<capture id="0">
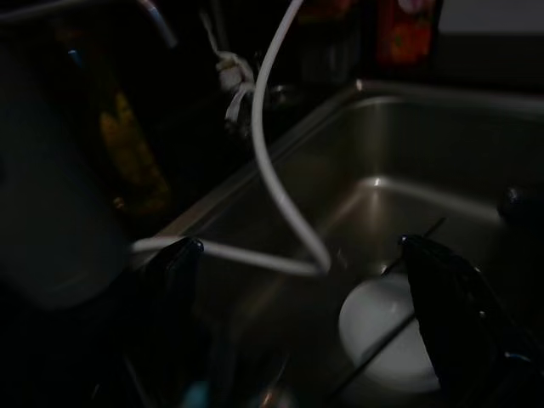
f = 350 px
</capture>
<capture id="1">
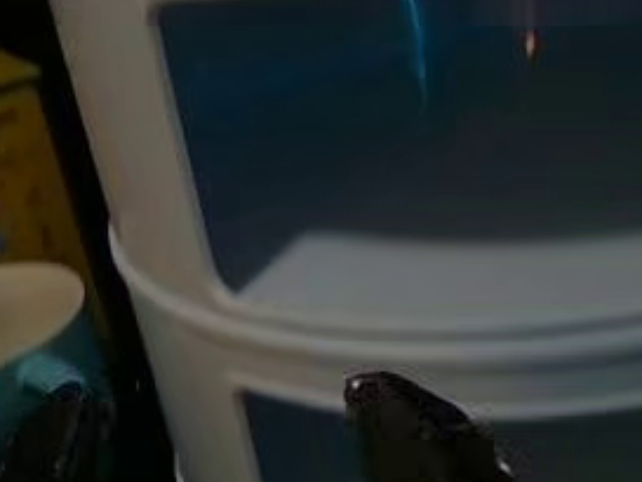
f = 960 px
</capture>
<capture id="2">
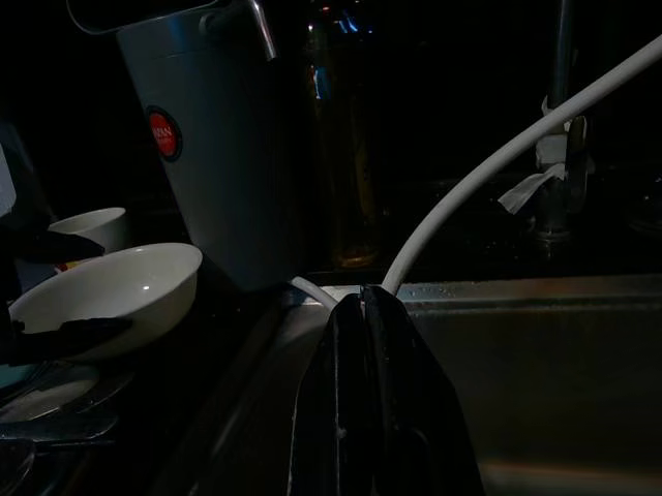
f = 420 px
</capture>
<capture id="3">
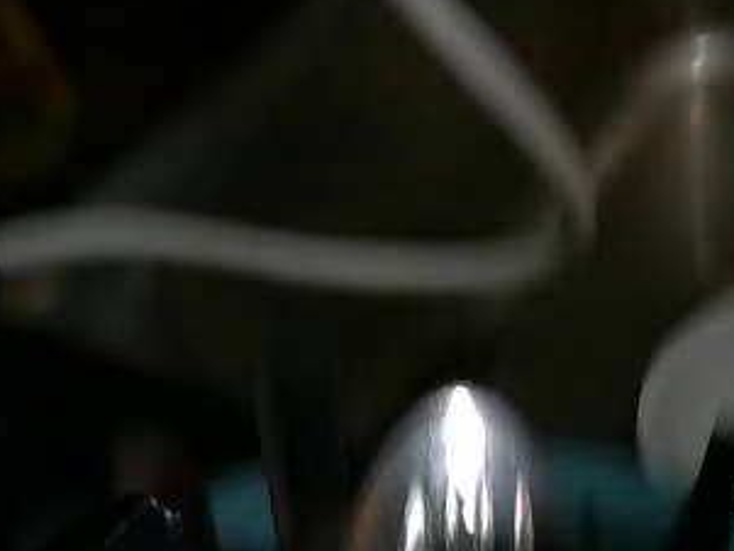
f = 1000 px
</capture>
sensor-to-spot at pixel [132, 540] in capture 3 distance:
0.097 metres
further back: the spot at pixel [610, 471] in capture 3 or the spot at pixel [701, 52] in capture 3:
The spot at pixel [701, 52] in capture 3
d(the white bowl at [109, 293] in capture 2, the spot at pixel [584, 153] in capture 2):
0.417 metres
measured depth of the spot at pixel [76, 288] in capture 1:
0.401 metres
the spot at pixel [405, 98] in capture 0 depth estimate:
0.629 metres
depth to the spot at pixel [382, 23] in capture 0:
0.643 metres
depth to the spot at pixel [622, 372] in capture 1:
0.235 metres
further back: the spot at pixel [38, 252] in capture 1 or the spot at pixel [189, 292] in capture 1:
The spot at pixel [38, 252] in capture 1
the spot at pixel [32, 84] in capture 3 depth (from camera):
0.410 metres
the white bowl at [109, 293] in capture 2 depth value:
0.375 metres
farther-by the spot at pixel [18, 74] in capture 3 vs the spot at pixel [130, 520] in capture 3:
0.306 metres
